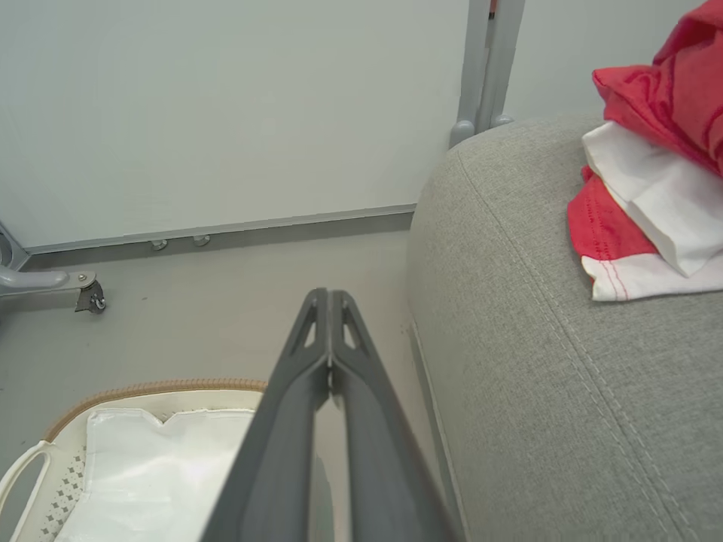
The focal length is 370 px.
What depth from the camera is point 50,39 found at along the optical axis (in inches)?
18.97

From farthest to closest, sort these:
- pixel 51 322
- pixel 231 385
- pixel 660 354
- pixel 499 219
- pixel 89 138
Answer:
1. pixel 51 322
2. pixel 89 138
3. pixel 231 385
4. pixel 499 219
5. pixel 660 354

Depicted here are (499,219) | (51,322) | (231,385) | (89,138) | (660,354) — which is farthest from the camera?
(51,322)

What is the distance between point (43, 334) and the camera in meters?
0.649

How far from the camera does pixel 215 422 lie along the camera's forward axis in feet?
1.400

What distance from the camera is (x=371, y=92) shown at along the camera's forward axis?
60.0cm

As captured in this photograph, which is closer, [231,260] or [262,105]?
[262,105]

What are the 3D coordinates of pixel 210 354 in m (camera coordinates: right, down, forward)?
(-0.255, 0.143, 0.602)

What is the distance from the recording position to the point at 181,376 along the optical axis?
574mm

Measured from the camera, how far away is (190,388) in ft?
1.314

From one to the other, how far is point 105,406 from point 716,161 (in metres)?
0.557

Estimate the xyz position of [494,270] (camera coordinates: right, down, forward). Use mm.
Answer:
(96, 0, 284)

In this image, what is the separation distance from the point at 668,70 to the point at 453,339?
0.735ft

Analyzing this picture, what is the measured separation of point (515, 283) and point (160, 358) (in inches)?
22.80

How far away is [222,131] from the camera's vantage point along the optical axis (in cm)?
61.1

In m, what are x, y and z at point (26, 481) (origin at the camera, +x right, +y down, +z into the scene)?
(-0.469, 0.299, 0.452)

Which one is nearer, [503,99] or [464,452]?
[464,452]

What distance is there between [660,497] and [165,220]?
2.592 feet

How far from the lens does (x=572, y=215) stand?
259 millimetres

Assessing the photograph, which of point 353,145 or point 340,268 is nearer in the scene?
point 353,145

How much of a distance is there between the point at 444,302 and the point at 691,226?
0.555 feet

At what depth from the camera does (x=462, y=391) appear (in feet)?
0.996

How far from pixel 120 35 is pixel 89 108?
138 millimetres
